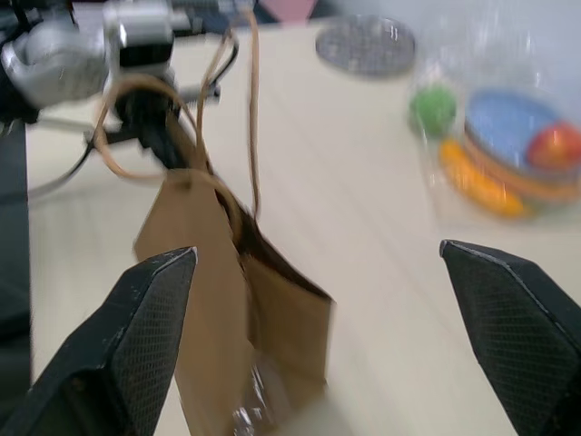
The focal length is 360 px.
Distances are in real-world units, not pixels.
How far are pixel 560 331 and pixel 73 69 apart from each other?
0.368 m

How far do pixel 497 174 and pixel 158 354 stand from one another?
530 millimetres

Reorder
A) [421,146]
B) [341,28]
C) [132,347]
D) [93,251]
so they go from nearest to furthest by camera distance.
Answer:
[132,347] → [93,251] → [421,146] → [341,28]

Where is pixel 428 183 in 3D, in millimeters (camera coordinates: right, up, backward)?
(211, 51, -528)

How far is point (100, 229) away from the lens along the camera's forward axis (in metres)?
0.424

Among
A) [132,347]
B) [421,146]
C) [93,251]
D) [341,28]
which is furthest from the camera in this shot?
[341,28]

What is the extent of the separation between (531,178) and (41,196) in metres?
0.645

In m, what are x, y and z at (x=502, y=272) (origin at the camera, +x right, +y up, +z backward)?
(0.046, -0.011, -0.075)

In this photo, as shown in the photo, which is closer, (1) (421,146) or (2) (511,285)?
(2) (511,285)

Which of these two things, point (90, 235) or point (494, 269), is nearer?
point (494, 269)

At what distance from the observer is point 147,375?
0.069m

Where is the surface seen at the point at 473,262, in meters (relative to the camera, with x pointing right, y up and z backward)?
(0.046, -0.011, -0.087)

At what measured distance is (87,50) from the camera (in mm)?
303

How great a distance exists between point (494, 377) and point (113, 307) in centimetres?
8.3

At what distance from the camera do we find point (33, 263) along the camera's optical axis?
0.395 m

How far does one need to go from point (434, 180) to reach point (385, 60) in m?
0.325

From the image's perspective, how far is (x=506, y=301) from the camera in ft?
0.244

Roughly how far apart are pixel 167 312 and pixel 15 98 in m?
0.335

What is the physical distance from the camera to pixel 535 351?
2.60 inches

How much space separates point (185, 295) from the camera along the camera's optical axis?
95 millimetres

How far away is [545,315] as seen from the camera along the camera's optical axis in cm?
6.3

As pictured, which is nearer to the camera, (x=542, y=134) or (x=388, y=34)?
(x=542, y=134)

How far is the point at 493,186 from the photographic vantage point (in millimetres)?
488
